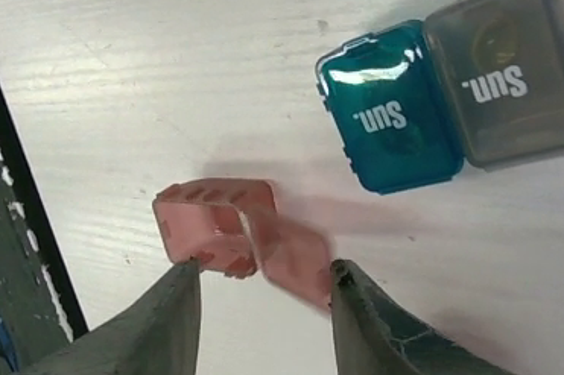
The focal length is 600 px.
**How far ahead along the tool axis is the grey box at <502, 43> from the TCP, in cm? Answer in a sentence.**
Moving straight along its axis, the tool tip reaches the level of the grey box at <502, 43> after 2.4cm.

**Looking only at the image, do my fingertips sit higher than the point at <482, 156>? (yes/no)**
No.

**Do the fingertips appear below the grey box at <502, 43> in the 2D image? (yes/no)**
Yes.

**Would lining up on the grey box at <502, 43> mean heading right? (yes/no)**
Yes.

